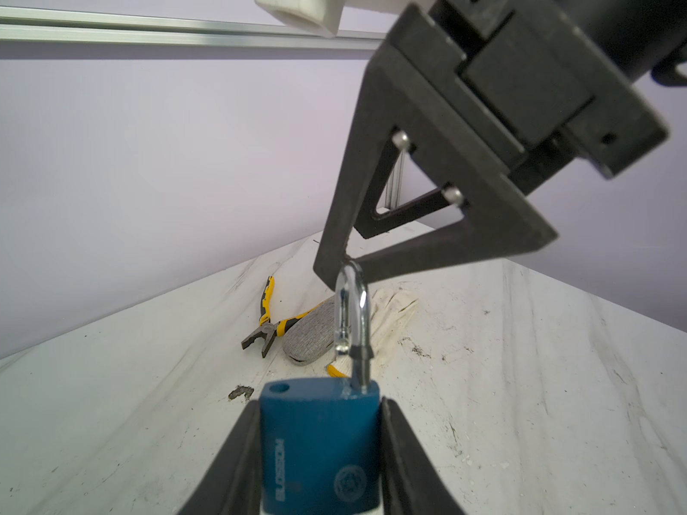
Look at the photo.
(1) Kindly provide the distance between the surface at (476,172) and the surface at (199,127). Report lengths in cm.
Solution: Roughly 53.1 cm.
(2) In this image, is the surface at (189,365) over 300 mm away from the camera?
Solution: Yes.
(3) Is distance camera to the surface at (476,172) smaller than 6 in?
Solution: Yes.
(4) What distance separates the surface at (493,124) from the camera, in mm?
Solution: Roughly 74 mm.
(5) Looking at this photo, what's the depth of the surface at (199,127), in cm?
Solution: Roughly 48.3 cm.
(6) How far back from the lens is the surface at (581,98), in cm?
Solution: Roughly 7.2 cm.
